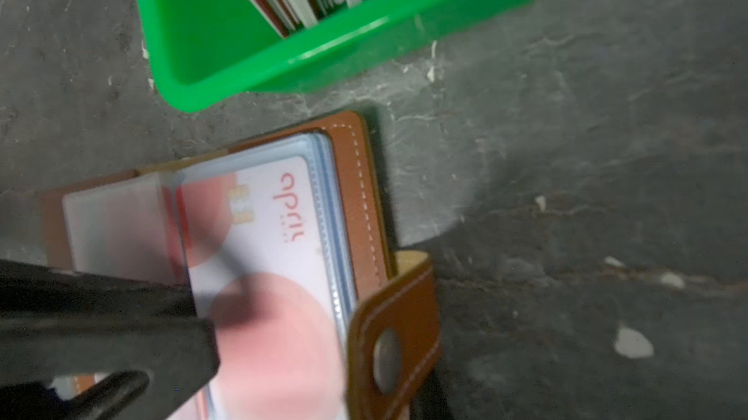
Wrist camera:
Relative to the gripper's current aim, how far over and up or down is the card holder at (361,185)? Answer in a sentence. Move the gripper 1.1 centimetres left and 4.5 centimetres up.
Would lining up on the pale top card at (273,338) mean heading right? no
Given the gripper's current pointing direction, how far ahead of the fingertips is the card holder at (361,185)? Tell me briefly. 2.1 centimetres forward.
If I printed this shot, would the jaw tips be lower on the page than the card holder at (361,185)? Yes.
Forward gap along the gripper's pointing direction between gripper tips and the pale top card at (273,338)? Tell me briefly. Around 0.9 centimetres to go.
